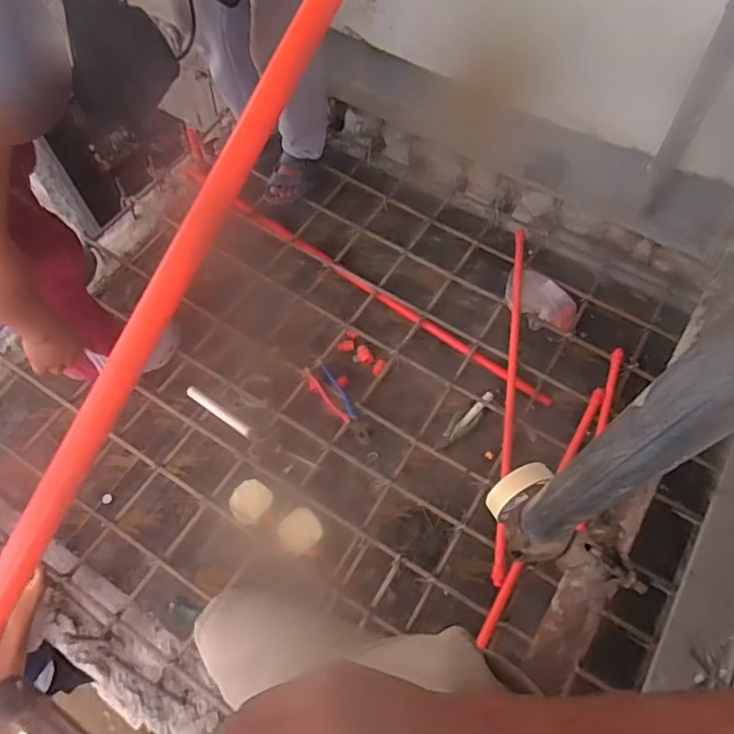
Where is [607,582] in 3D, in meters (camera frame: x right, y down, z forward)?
(0.251, 0.224, 0.599)

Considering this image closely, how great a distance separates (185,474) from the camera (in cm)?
143.1

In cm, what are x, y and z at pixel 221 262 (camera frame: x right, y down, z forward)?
(-39.7, -28.6, 159.1)

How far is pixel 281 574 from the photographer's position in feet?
4.180

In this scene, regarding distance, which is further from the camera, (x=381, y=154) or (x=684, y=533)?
(x=381, y=154)

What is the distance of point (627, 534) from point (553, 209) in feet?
3.994

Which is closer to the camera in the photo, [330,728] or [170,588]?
[330,728]

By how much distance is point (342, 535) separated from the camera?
130.5 cm

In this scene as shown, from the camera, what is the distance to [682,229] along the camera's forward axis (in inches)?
56.18

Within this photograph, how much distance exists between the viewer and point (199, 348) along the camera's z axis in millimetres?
1545

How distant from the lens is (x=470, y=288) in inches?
61.79

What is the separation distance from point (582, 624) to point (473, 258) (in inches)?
47.24

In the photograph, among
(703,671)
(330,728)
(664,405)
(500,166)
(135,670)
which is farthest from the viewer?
(500,166)

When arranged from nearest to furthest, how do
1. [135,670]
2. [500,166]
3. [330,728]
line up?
[330,728] < [135,670] < [500,166]

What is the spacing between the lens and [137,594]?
1.292 m

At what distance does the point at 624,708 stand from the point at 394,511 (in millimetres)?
1138

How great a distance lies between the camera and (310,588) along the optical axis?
1236 mm

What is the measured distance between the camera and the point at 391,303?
5.153 feet

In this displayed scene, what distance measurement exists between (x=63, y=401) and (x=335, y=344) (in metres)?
0.699

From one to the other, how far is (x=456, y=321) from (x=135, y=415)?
2.841 feet

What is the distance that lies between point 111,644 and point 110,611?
71 millimetres

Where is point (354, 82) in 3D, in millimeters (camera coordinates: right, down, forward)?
(-36, -834, 1701)

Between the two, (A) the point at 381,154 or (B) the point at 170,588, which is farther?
(A) the point at 381,154
